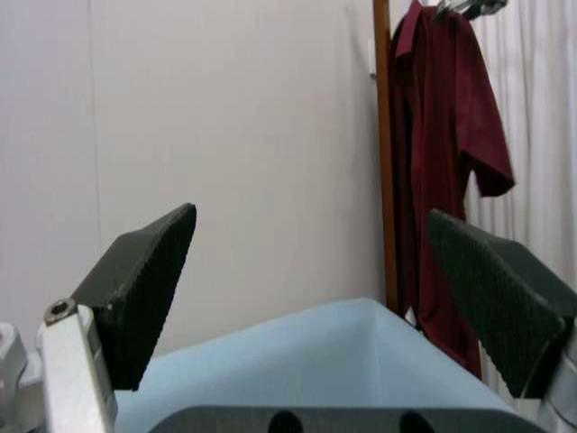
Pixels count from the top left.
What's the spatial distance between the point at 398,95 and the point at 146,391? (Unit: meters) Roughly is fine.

About 0.86 meters apart.

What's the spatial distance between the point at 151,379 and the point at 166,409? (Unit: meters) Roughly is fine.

About 0.05 meters apart.

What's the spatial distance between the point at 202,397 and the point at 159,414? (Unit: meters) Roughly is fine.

About 0.07 meters apart.

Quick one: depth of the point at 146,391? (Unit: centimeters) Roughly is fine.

Close to 47 centimeters.

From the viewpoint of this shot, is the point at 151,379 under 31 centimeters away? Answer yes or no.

No.

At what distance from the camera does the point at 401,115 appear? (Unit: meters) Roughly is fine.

About 0.88 meters from the camera.

